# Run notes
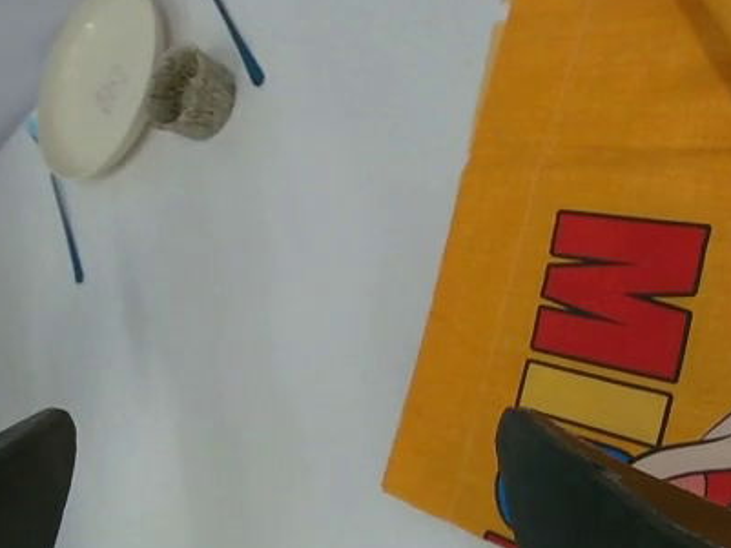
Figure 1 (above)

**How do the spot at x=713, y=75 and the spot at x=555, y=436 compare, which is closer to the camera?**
the spot at x=555, y=436

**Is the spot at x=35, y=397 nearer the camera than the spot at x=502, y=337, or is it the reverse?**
the spot at x=502, y=337

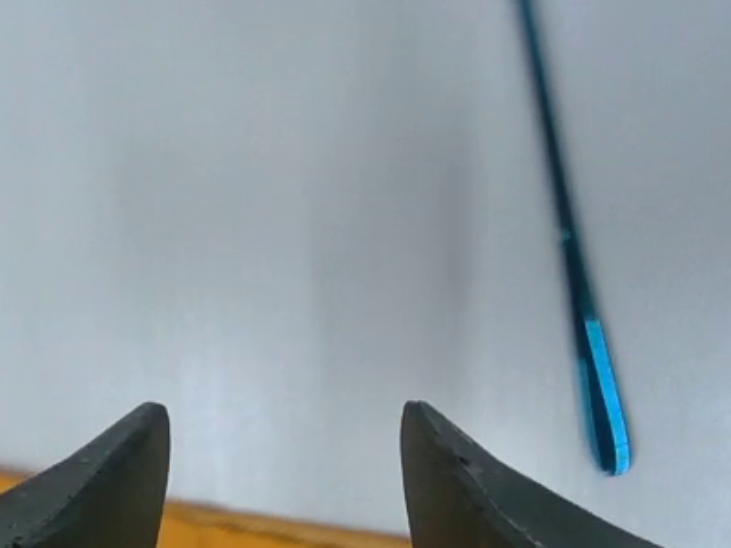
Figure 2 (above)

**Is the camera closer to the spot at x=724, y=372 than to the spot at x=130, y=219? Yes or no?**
yes

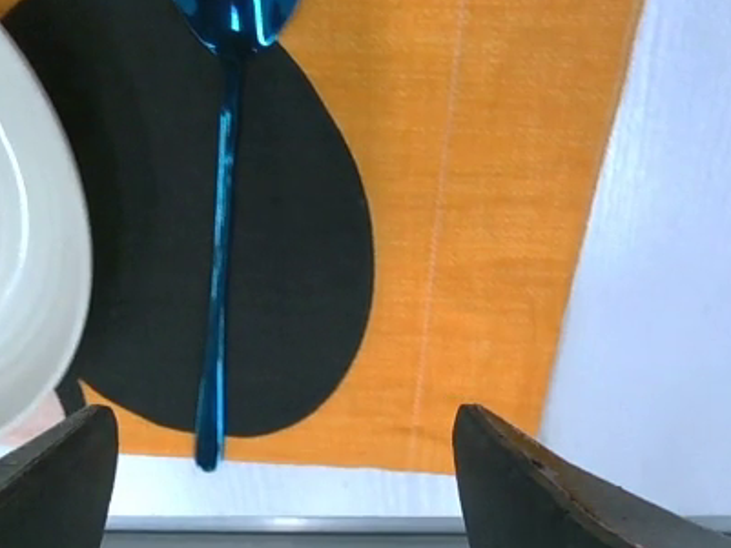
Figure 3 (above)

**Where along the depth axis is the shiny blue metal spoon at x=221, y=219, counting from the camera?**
23.1 centimetres

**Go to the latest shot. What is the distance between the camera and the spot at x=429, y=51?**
21.2 centimetres

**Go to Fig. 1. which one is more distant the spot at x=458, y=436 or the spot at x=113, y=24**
the spot at x=113, y=24

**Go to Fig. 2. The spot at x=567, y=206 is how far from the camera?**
20.1 centimetres

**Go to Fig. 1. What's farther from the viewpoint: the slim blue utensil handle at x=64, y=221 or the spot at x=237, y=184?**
the slim blue utensil handle at x=64, y=221

